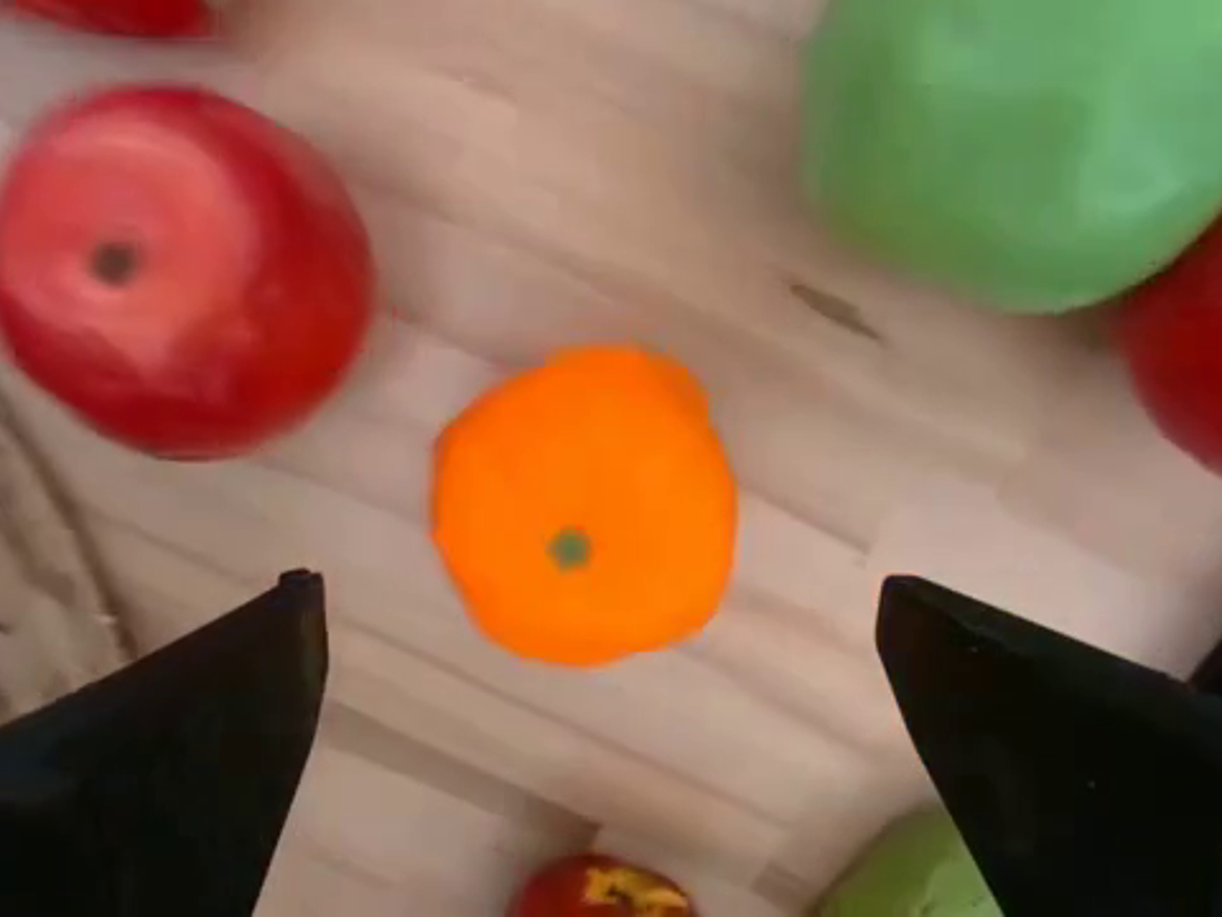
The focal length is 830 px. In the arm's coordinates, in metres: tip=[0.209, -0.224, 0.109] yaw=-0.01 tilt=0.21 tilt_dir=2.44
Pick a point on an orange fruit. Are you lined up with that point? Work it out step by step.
Orange fruit: pixel (584, 505)
Going straight down, the gripper lands at: (636, 494)
Error right in the picture ~ -0.010 m
Error up in the picture ~ -0.002 m
Picture right, in the arm's axes = (cos(yaw), sin(yaw)) = (cos(-0.01), sin(-0.01)) = (1.000, -0.010)
Picture up, in the arm's axes = (-sin(yaw), cos(yaw)) = (0.010, 1.000)
Move = error right * picture right + error up * picture up = -0.010 * (1.000, -0.010) + (-0.002) * (0.010, 1.000) = (-0.010, -0.002) m
New position = tip + move = (0.209, -0.224) + (-0.010, -0.002) = (0.199, -0.226) m
Length of the move = sqrt((-0.010)**2 + (-0.002)**2) = 0.010 m
Lined up (within 0.02 m)? 0.010 < 0.02, so yes
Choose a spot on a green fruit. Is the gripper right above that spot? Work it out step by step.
Green fruit: pixel (1067, 128)
Going straight down, the gripper lands at: (636, 494)
Error right in the picture ~ 0.064 m
Error up in the picture ~ 0.065 m
Picture right, in the arm's axes = (cos(yaw), sin(yaw)) = (cos(-0.01), sin(-0.01)) = (1.000, -0.010)
Picture up, in the arm's axes = (-sin(yaw), cos(yaw)) = (0.010, 1.000)
Move = error right * picture right + error up * picture up = 0.064 * (1.000, -0.010) + 0.065 * (0.010, 1.000) = (0.065, 0.064) m
New position = tip + move = (0.209, -0.224) + (0.065, 0.064) = (0.274, -0.160) m
Length of the move = sqrt(0.065**2 + 0.064**2) = 0.091 m
Lined up (within 0.02 m)? 0.091 >= 0.02, so no
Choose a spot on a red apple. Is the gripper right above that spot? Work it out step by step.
Red apple: pixel (179, 268)
Going straight down, the gripper lands at: (636, 494)
Error right in the picture ~ -0.083 m
Error up in the picture ~ 0.043 m
Picture right, in the arm's axes = (cos(yaw), sin(yaw)) = (cos(-0.01), sin(-0.01)) = (1.000, -0.010)
Picture up, in the arm's axes = (-sin(yaw), cos(yaw)) = (0.010, 1.000)
Move = error right * picture right + error up * picture up = -0.083 * (1.000, -0.010) + 0.043 * (0.010, 1.000) = (-0.083, 0.044) m
New position = tip + move = (0.209, -0.224) + (-0.083, 0.044) = (0.126, -0.180) m
Length of the move = sqrt((-0.083)**2 + 0.044**2) = 0.094 m
Lined up (within 0.02 m)? 0.094 >= 0.02, so no
